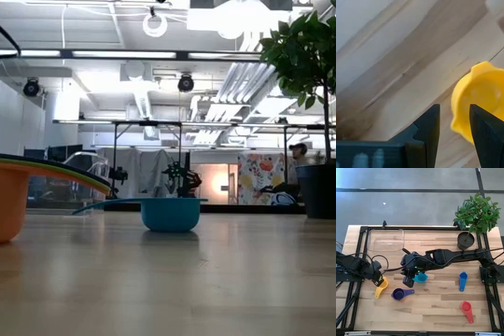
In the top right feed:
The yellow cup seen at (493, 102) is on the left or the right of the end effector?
right
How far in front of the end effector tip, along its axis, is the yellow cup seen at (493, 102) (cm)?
5.6
